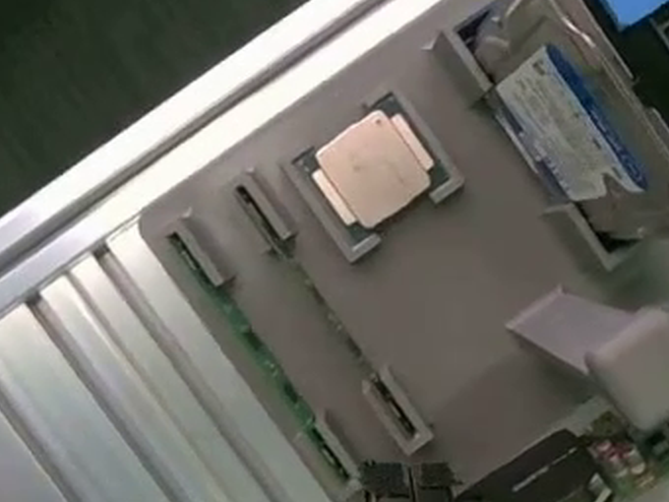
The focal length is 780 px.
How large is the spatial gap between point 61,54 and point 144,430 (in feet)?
3.206

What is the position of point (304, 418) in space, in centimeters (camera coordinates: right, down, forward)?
(-1.3, 7.6, 35.2)

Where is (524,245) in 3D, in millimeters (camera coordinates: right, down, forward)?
(90, -3, 364)

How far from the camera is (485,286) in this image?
1.195 ft

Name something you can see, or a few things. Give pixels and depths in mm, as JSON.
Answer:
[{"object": "tray", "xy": [479, 298], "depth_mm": 365}, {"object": "ram", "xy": [264, 351], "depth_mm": 361}]

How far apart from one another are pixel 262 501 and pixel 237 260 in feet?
0.384

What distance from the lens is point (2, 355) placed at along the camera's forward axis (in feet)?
1.240

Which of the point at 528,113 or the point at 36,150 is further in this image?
the point at 36,150

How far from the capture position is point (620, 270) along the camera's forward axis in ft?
1.193

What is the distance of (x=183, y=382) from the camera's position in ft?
1.234

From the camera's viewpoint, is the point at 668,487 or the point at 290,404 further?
the point at 668,487

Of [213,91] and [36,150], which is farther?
[36,150]

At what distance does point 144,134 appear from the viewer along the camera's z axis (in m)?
0.373

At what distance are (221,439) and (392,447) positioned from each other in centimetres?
8.2

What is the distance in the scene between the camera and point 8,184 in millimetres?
1214

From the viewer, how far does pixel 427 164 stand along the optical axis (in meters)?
0.350

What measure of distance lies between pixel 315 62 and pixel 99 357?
17.6cm

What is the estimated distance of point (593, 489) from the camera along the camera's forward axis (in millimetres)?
293
